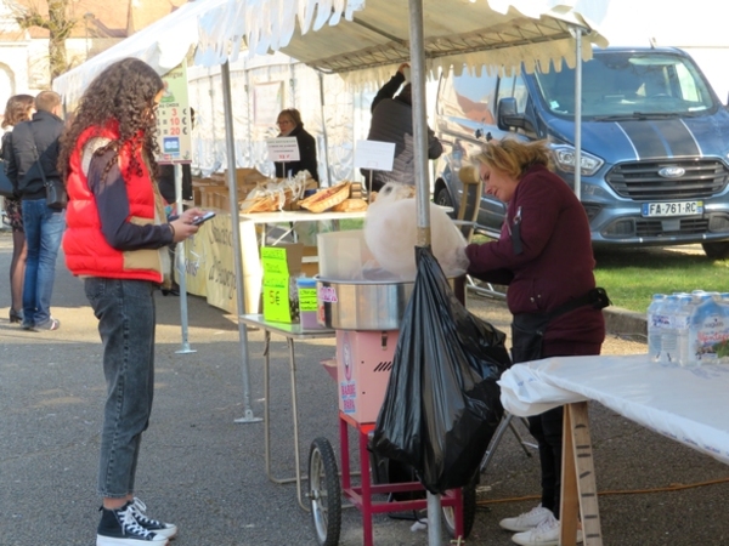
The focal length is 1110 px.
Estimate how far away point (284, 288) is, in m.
5.117
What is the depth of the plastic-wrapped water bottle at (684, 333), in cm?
368.6
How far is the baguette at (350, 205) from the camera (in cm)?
964.1
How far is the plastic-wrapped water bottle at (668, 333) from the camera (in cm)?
371.9
